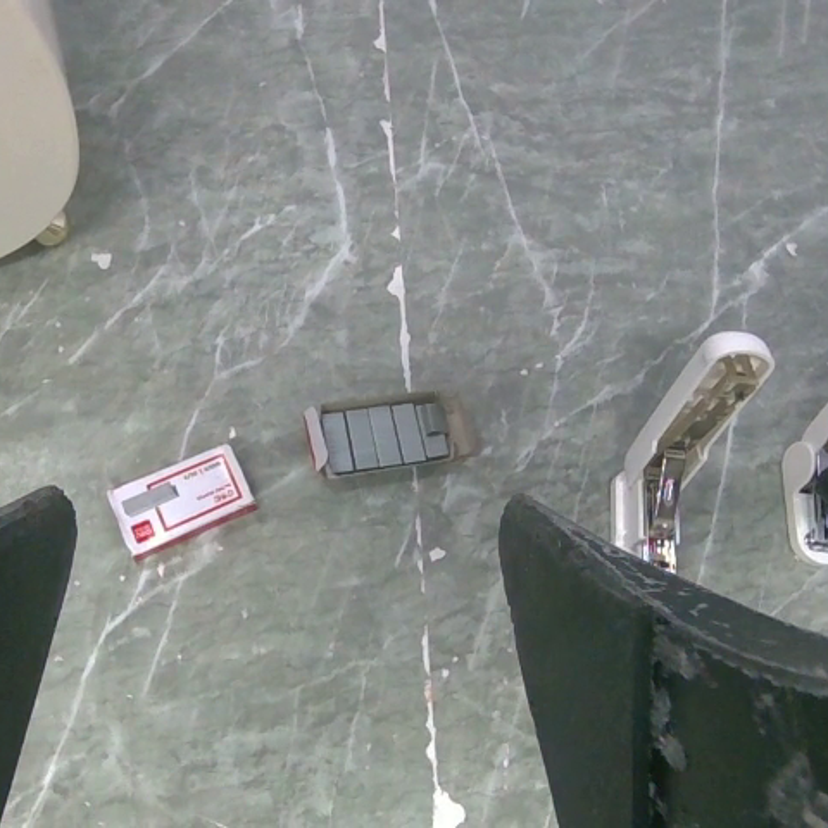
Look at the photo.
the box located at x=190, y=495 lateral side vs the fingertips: left
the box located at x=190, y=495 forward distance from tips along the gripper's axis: 13 cm
